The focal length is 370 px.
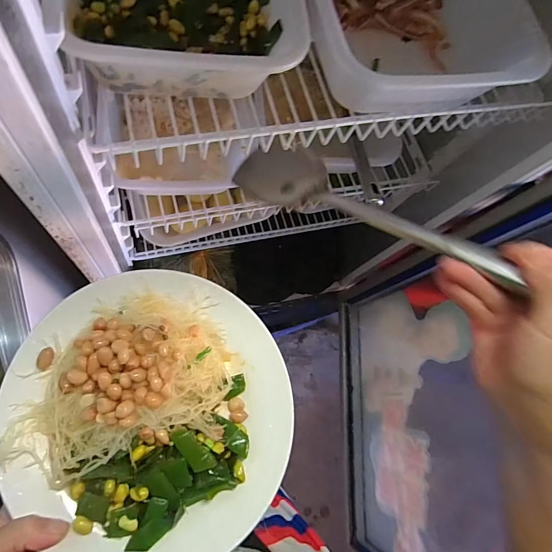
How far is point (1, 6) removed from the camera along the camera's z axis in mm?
188

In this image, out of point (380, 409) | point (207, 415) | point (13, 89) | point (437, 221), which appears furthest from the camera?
point (380, 409)

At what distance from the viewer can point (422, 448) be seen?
2.385ft

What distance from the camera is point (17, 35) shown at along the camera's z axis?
207mm

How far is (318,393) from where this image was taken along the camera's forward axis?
128.6 cm

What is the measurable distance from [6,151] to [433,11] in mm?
475

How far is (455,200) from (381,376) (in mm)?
424

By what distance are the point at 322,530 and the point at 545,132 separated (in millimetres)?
1166

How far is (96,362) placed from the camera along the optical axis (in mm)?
298

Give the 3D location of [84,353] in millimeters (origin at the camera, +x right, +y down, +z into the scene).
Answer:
(-166, 66, 300)

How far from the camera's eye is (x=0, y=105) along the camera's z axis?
17.0 cm

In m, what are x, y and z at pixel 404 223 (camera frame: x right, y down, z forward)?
(0.112, -0.048, 0.353)

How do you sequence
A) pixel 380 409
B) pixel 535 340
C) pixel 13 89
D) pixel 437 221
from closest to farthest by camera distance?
1. pixel 13 89
2. pixel 535 340
3. pixel 437 221
4. pixel 380 409

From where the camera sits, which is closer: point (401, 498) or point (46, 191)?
point (46, 191)

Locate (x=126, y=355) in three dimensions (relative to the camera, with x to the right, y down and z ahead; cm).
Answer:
(-12.6, 6.6, 29.3)

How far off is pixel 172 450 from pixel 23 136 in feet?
0.841

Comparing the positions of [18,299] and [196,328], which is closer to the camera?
[196,328]

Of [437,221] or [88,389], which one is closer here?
[88,389]

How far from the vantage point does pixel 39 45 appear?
222mm

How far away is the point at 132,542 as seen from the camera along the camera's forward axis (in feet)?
0.929

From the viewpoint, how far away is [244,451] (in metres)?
0.323

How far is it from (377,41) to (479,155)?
251 mm

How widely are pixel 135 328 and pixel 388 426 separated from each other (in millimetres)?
674
